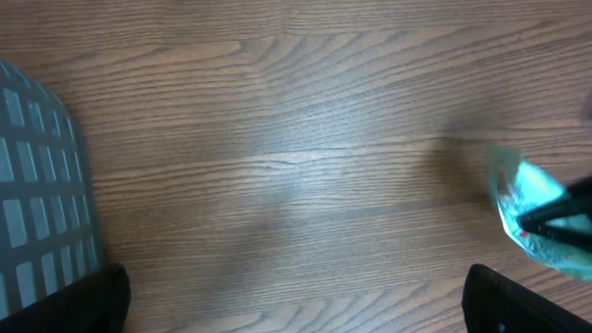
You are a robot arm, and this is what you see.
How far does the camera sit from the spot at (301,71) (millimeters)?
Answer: The spot at (301,71) is at a depth of 342mm.
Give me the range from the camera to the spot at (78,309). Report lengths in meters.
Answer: The estimated depth of the spot at (78,309) from the camera is 0.075m.
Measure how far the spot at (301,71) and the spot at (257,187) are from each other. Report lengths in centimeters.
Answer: As the crow flies, the spot at (301,71) to the spot at (257,187) is 13.3cm.
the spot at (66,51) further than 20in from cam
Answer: No.
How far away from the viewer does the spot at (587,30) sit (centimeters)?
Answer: The camera sees the spot at (587,30) at a depth of 38.9cm.
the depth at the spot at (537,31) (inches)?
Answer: The spot at (537,31) is at a depth of 15.0in.
